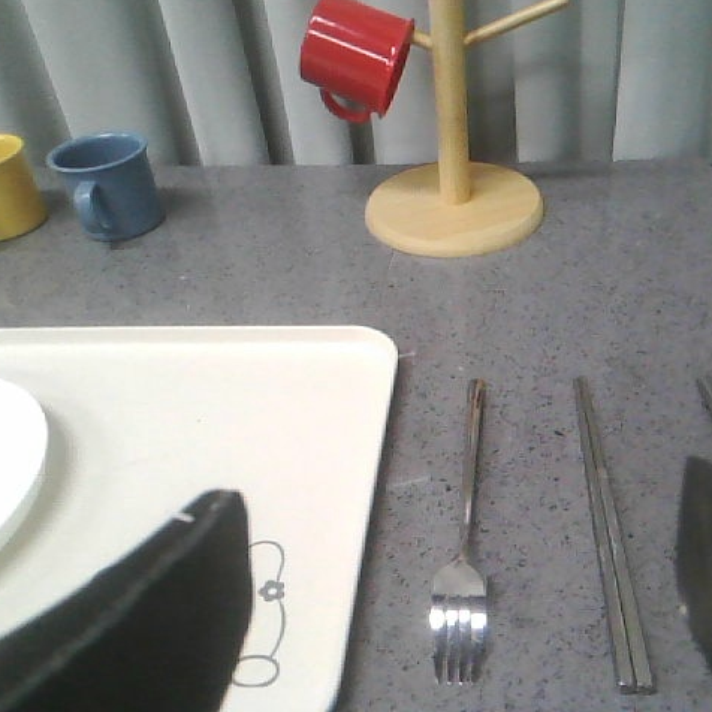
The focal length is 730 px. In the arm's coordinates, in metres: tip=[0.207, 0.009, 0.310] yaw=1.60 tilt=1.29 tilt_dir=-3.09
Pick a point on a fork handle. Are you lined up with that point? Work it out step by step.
Fork handle: at (477, 386)
Where the gripper would land if lowered straight down: below the image
Gap right in the image ≈ -0.009 m
Gap up in the image ≈ 0.262 m
Image right, in the arm's axes = (cos(yaw), sin(yaw)) = (cos(1.60), sin(1.60)) = (-0.029, 1.000)
Image up, in the arm's axes = (-sin(yaw), cos(yaw)) = (-1.000, -0.029)
Move = gap right × image right + gap up × image up = -0.009 × (-0.029, 1.000) + 0.262 × (-1.000, -0.029) = (-0.262, -0.017) m
New position = tip + move = (0.207, 0.009) + (-0.262, -0.017) = (-0.055, -0.008) m
Length of the move = √((-0.262)² + (-0.017)²) = 0.263 m
Lined up (within 0.02 m)? 0.263 ≥ 0.02, so no
